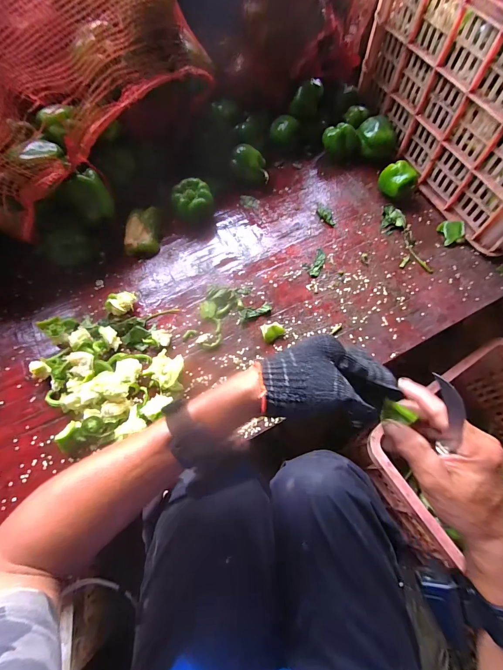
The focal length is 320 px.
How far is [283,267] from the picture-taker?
22.44 inches

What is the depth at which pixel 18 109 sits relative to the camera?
1.372ft

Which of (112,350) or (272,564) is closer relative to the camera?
(272,564)

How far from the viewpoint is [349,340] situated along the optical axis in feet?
1.69

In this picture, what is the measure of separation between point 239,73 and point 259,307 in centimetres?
47.6

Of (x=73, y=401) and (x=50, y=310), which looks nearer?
(x=73, y=401)

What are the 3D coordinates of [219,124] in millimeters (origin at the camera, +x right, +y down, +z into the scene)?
(-65, -426, 638)

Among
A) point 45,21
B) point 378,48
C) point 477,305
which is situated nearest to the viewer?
point 45,21

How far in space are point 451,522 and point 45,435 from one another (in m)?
0.51

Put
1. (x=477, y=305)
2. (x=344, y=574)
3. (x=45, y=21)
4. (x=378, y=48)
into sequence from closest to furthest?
(x=344, y=574), (x=45, y=21), (x=477, y=305), (x=378, y=48)

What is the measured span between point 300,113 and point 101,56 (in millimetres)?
384

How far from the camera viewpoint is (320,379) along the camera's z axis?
0.902ft

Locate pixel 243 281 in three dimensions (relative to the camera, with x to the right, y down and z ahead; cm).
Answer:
(-1.4, -9.6, 56.0)

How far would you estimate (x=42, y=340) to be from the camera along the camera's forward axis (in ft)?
1.66

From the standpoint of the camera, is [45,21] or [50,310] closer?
[45,21]

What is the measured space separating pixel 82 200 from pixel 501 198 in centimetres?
67.1

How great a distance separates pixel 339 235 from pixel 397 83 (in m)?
0.31

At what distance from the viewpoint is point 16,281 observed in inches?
22.19

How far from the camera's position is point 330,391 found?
271mm

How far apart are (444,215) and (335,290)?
27.7 centimetres

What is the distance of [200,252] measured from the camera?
1.911ft

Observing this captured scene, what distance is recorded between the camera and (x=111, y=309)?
515 millimetres

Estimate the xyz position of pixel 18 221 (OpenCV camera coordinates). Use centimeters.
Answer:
(-35.7, -17.4, 48.4)
